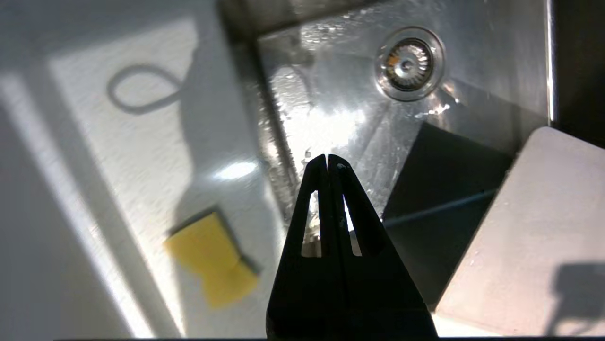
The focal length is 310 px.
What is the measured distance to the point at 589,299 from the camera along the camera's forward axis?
0.396 m

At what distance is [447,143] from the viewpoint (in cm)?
55.8

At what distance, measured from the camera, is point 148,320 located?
308 mm

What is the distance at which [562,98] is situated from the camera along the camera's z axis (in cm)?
50.7

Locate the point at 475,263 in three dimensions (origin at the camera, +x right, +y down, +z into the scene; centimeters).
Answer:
(20.3, 10.5, 36.2)

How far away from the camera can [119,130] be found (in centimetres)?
30.3

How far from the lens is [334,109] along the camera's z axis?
530mm

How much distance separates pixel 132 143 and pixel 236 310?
0.215m

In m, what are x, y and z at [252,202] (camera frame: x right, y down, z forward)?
(-0.054, 0.029, 0.318)

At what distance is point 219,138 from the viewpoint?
0.994ft

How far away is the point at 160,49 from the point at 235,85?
78mm

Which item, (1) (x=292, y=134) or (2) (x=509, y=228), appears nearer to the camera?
(2) (x=509, y=228)

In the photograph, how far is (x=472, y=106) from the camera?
55.0 centimetres

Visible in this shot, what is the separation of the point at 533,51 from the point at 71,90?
658 millimetres

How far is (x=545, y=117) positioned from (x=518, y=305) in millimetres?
341

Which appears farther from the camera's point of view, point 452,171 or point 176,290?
point 452,171

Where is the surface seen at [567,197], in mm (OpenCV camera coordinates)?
(304, 26, 351)

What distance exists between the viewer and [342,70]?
518 millimetres

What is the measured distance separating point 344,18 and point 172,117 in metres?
0.340

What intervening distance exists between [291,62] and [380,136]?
0.664 ft

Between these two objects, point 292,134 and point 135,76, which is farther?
point 292,134
